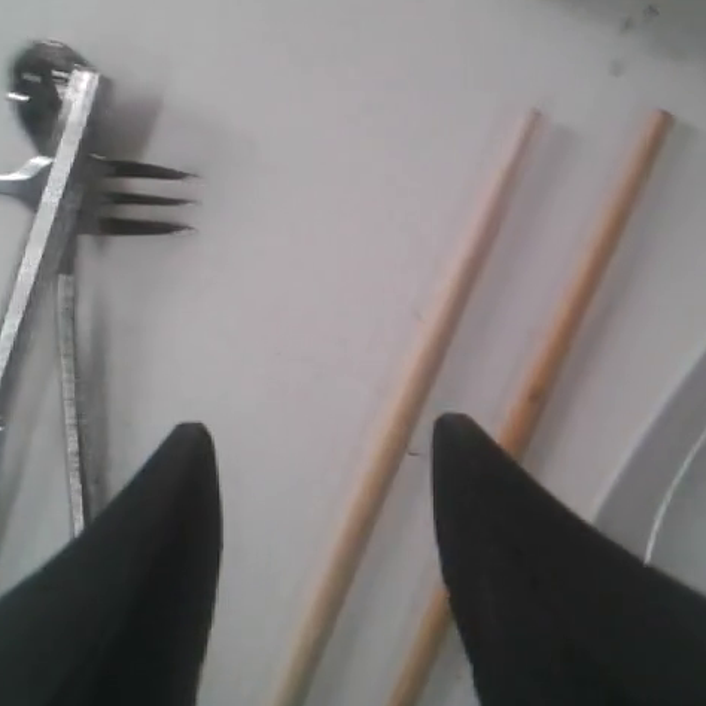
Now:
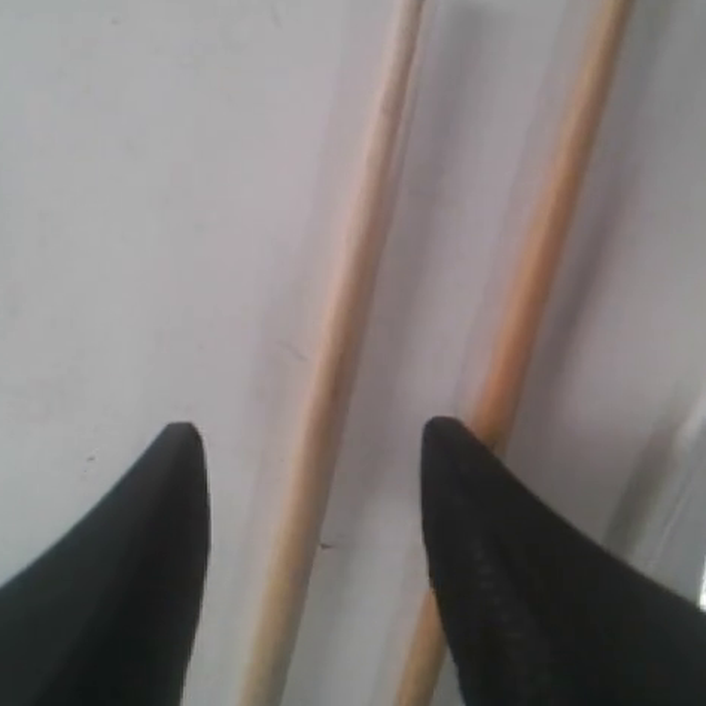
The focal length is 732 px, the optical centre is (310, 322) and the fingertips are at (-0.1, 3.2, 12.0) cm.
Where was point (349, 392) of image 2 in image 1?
[444, 352]
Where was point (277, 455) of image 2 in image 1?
[389, 388]
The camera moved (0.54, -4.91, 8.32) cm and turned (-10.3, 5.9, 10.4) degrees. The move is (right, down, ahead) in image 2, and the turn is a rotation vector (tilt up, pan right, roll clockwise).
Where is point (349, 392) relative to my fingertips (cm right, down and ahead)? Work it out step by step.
Same point in image 1: (444, 352)
Lens distortion: small
Corrected for the turn = (444, 352) rotated by (10.3, -5.9, -10.4) degrees = (360, 203)
Parallax in y = 203 - 392 = -189 px
Pixels from centre = 203 - 322 = -119 px
Depth = (focal length × move down - pixels from centre × move ahead) / parallax = (732 × (-4.91) - (-119) × 8.32) / (-189) = (-3594.12 - (-990.08)) / (-189) = -2604.04 / (-189) = 13.8 cm
Right of the camera = (x - centre x) × depth / focal length = (349 - 310) × 13.8 / 732 = 0.7 cm
Down from the camera = (y - centre y) × depth / focal length = (392 - 322) × 13.8 / 732 = 1.3 cm
From the fingertips = (right, down, depth) - fingertips = (0.7, 1.3, 13.8) - (-0.1, 3.2, 12.0) = (0.8, -1.9, 1.8) cm
Would the fingertips close on that exact spot? no
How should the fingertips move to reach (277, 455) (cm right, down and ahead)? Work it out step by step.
Same point in image 1: (389, 388)
Lens distortion: small
Corrected for the turn = (389, 388) rotated by (10.3, -5.9, -10.4) degrees = (312, 248)
Parallax in y = 248 - 455 = -207 px
Pixels from centre = 248 - 322 = -74 px
Depth = (focal length × move down - pixels from centre × move ahead) / parallax = (732 × (-4.91) - (-74) × 8.32) / (-207) = (-3594.12 - (-615.68)) / (-207) = -2978.44 / (-207) = 14.4 cm
Right of the camera = (x - centre x) × depth / focal length = (277 - 310) × 14.4 / 732 = -0.6 cm
Down from the camera = (y - centre y) × depth / focal length = (455 - 322) × 14.4 / 732 = 2.6 cm
From the fingertips = (right, down, depth) - fingertips = (-0.6, 2.6, 14.4) - (-0.1, 3.2, 12.0) = (-0.5, -0.6, 2.4) cm
Would the fingertips close on that exact spot? no
